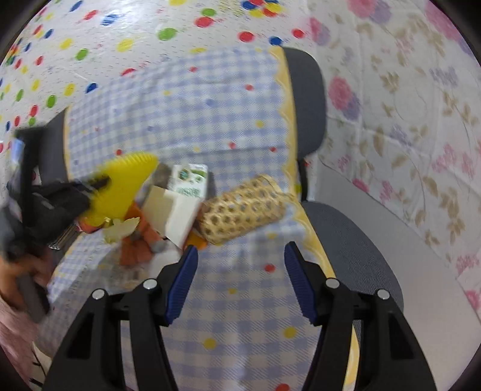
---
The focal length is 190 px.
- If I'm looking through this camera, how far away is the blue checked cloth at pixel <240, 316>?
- 19 cm
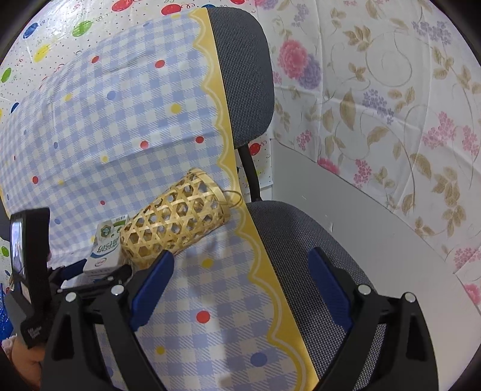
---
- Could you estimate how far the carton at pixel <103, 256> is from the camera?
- 19 cm
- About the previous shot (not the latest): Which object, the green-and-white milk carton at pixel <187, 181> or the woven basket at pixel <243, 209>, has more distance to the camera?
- the green-and-white milk carton
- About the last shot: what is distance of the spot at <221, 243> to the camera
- 24 cm
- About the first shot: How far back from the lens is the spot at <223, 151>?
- 36 cm
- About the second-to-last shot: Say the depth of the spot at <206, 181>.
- 34 cm
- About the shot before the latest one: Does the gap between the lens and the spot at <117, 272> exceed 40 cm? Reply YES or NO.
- NO
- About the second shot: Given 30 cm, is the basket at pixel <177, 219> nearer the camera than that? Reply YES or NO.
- YES
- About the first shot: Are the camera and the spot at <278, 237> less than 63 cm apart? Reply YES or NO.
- YES
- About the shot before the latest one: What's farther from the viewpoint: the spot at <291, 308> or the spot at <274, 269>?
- the spot at <274, 269>
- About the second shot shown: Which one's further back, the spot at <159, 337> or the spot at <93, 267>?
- the spot at <93, 267>
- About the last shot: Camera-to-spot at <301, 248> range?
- 21 cm
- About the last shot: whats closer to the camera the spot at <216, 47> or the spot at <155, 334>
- the spot at <155, 334>
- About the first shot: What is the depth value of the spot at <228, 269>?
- 26 cm
